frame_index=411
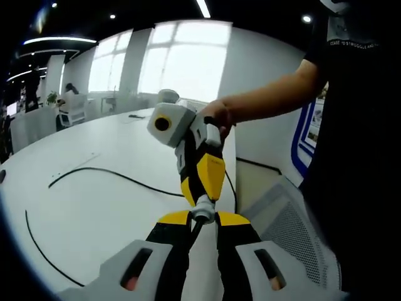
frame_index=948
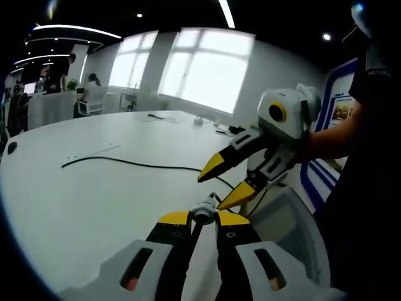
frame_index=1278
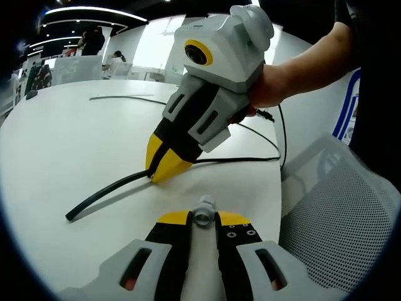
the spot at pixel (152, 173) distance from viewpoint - 0.14 meters
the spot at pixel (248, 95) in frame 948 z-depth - 2.09 meters
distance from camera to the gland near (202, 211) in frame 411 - 0.11 meters
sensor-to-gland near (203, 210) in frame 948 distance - 0.11 meters
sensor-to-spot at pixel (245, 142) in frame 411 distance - 2.37 meters
